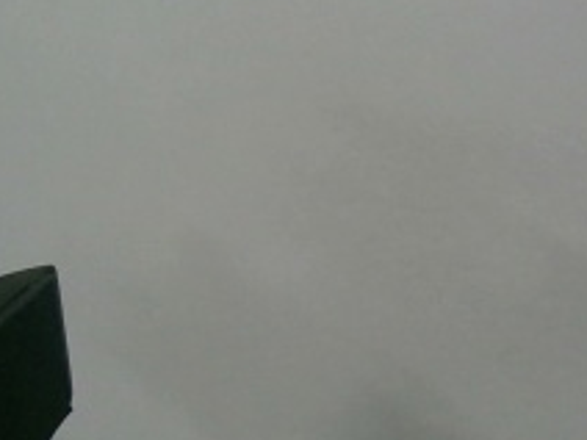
- the surface at (150, 78) distance to camera: 22 cm
- the surface at (261, 308) z-depth: 17 cm
- the surface at (422, 267)/the surface at (355, 103) closer to camera: the surface at (422, 267)
- the surface at (358, 123) z distance from camera: 20 cm
- the surface at (560, 76) observed depth: 21 cm
